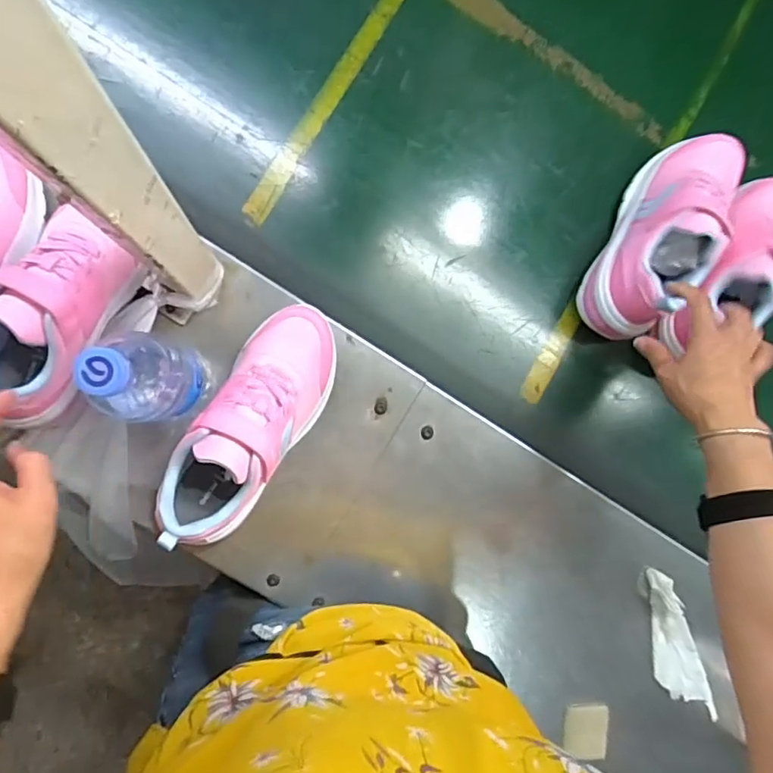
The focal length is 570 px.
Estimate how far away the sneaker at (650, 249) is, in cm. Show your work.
Edge pixels: (716, 134), (617, 340)
Physical span across the view ~ 24.3 cm
Span in the image = sqrt((716 - 617)**2 + (340 - 134)**2) = 229 px
Depth = focal length * physical span / span in the image = 570 * 24.3 / 229 = 60.5 cm
